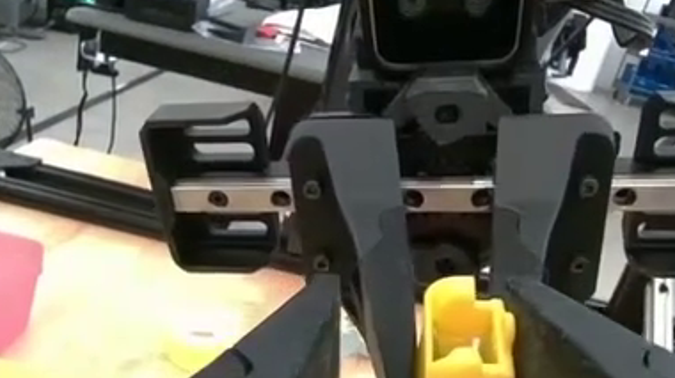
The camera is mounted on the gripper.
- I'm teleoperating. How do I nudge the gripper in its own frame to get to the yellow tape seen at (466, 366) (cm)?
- 0.6 centimeters to the right, 0.1 centimeters down and 2.1 centimeters back
